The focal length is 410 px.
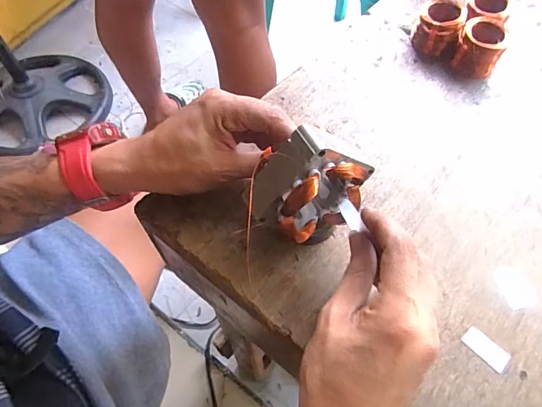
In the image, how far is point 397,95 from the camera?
426 mm

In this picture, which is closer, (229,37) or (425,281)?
(425,281)

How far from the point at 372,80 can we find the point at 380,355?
32.1cm

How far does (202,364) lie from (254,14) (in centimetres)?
64.0

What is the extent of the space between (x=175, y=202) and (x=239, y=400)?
0.506 metres

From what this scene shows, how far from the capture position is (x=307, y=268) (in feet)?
1.070

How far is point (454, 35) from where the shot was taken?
43.1cm

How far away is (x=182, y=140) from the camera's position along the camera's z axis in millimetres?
300

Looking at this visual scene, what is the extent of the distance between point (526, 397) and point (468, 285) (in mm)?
84

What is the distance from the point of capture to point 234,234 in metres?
0.342

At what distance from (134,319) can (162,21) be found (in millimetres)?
1491

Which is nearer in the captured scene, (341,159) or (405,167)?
(341,159)

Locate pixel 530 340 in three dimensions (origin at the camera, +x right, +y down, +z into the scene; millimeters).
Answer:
(193, 102, 290)

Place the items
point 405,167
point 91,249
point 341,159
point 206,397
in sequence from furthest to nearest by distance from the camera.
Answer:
1. point 206,397
2. point 91,249
3. point 405,167
4. point 341,159

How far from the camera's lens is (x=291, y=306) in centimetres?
31.0

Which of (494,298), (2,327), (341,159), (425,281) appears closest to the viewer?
(425,281)

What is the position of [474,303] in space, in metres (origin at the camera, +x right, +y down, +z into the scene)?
(0.158, 0.078, 0.306)

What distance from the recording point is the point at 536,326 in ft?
0.967

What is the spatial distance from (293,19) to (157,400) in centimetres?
106.7

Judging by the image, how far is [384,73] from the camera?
0.447 m

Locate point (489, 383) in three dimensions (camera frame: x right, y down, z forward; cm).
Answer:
(15.4, 12.6, 27.6)

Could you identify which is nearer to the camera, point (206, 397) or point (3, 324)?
point (3, 324)

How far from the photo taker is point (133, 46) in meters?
0.955
